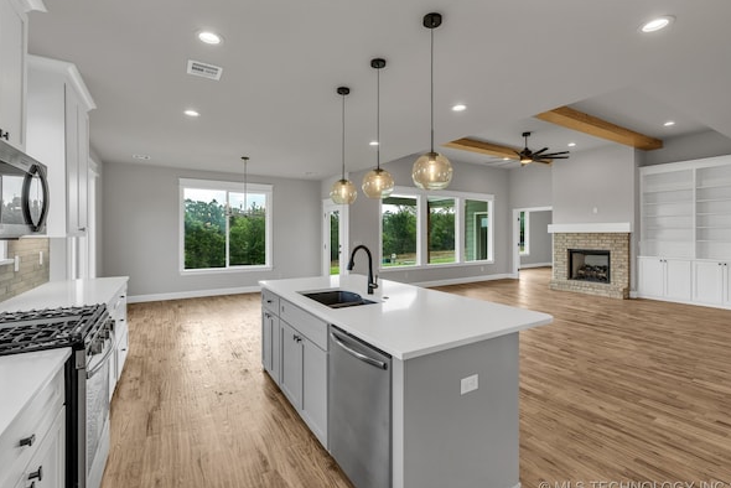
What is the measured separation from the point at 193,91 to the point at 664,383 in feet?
16.3

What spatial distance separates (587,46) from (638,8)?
0.44 metres

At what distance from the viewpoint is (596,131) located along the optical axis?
574 centimetres

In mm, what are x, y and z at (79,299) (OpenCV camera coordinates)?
(-2052, 394, 2665)

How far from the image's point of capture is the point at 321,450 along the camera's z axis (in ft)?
7.69

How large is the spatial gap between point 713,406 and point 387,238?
6.33 meters

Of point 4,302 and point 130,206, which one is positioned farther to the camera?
point 130,206

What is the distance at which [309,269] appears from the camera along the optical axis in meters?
8.78

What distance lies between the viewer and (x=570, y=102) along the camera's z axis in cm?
363

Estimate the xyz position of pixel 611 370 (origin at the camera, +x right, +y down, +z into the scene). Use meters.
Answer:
(2.35, 1.21, 3.49)

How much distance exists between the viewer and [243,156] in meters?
6.20

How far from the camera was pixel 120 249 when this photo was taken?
268 inches

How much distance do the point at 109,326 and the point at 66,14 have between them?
1888 millimetres

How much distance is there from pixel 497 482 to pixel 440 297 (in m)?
1.14

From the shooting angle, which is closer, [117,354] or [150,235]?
[117,354]

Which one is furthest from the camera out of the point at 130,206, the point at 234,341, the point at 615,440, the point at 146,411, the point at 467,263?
the point at 467,263

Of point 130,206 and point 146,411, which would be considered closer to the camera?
point 146,411

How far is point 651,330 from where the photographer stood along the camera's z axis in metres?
4.87

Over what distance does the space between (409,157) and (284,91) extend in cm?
559

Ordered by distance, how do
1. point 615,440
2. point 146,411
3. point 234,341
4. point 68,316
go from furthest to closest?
point 234,341 → point 146,411 → point 615,440 → point 68,316

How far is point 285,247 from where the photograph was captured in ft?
27.7

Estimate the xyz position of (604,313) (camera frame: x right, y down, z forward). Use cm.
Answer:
(381, 111, 583)

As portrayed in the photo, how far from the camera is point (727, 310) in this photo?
19.7 ft
